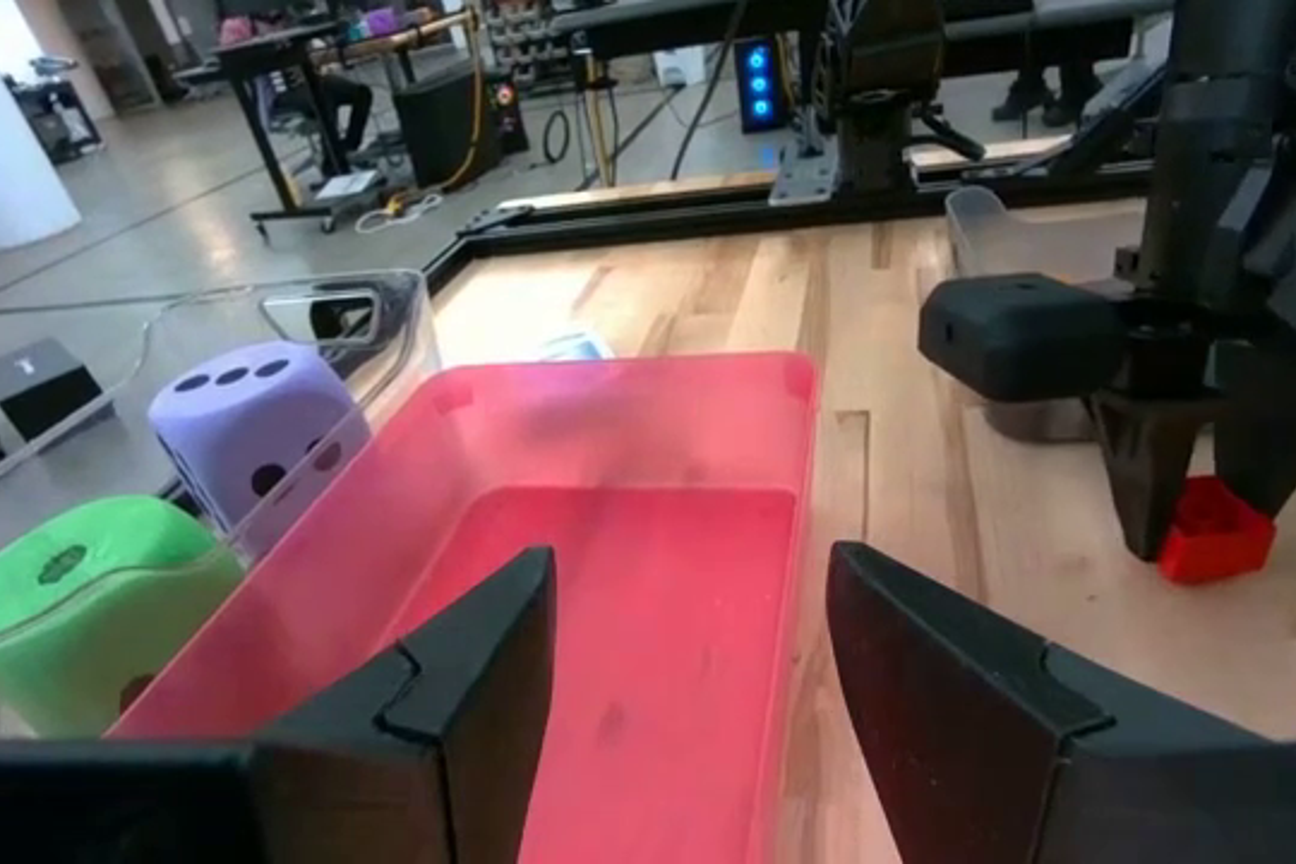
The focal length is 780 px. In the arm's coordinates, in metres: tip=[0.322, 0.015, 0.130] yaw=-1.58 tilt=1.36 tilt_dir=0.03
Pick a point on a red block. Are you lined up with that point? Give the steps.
Red block: at (1215, 529)
Spot straight below the gripper: below the picture
Error right in the picture ≈ 0.171 m
Error up in the picture ≈ 0.125 m
Picture right, in the arm's axes = (cos(yaw), sin(yaw)) = (cos(-1.58), sin(-1.58)) = (-0.009, -1.000)
Picture up, in the arm's axes = (-sin(yaw), cos(yaw)) = (1.000, -0.009)
Move = error right × picture right + error up × picture up = 0.171 × (-0.009, -1.000) + 0.125 × (1.000, -0.009) = (0.123, -0.172) m
Goal = tip + move = (0.322, 0.015) + (0.123, -0.172) = (0.445, -0.157) m
Length of the move = √(0.123² + (-0.172)²) = 0.211 m
Lined up (within 0.02 m)? 0.211 ≥ 0.02, so no
